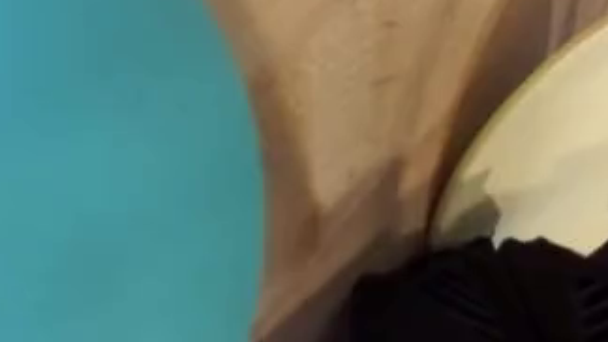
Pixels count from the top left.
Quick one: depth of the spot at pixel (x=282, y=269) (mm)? Approximately 118 millimeters.
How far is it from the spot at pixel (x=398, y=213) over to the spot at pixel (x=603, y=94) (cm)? roughly 6.9 centimeters
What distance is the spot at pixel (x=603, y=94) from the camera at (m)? It's about 0.180 meters away.
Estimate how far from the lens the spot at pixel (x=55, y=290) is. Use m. Estimated at 0.067 meters.
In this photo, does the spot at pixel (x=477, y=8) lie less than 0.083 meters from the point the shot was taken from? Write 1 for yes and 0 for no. 0
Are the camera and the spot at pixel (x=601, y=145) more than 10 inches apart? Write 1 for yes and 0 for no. 0
